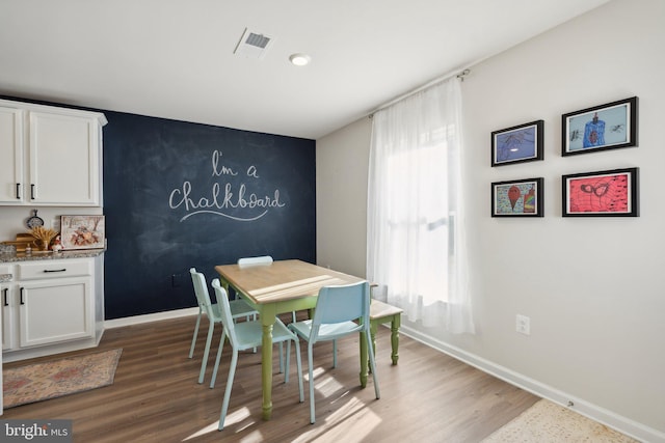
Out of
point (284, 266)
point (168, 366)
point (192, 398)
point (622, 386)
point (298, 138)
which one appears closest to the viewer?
point (622, 386)

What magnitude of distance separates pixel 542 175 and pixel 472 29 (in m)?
1.04

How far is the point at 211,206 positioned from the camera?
409 cm

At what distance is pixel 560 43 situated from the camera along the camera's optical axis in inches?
79.3

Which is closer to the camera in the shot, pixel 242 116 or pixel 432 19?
pixel 432 19

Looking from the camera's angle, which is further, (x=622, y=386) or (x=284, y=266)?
(x=284, y=266)

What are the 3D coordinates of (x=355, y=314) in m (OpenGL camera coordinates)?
(0.15, -0.59, -2.04)

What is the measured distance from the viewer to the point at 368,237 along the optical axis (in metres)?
3.62

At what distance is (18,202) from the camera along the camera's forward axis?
2.88 meters

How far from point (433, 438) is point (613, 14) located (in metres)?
2.54

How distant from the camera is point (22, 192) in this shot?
2881 mm

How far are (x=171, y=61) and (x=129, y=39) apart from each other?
0.33 meters

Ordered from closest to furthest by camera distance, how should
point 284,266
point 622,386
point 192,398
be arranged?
1. point 622,386
2. point 192,398
3. point 284,266

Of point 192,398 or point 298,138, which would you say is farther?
point 298,138

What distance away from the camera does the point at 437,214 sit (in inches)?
108

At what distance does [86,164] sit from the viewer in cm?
312

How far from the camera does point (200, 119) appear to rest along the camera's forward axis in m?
3.85

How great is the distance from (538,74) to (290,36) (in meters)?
1.65

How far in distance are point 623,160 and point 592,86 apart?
0.47 metres

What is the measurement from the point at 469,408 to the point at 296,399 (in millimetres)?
1095

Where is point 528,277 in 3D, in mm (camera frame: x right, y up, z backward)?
(1340, -384, -2213)

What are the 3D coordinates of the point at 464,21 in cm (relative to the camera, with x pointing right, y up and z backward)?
(80, 121, -194)

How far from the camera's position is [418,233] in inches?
115
